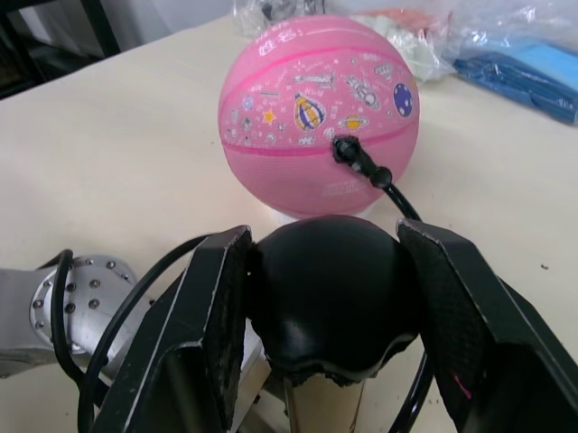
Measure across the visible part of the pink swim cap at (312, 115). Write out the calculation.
Physical span ≈ 16.7 cm
Edges: (218, 123), (418, 108)
Span in pixels = √((418 - 218)² + (123 - 108)²) = 201 px
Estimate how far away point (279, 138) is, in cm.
25.9
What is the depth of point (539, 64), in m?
0.461
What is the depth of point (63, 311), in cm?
19.5
